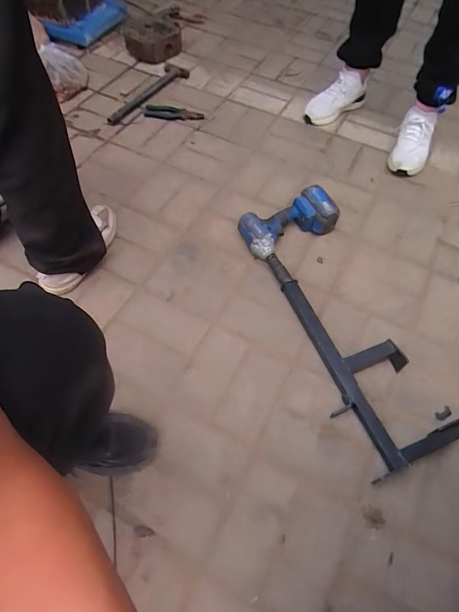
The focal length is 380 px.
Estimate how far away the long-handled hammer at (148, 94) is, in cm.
129.1
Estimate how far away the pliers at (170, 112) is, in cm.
126.0
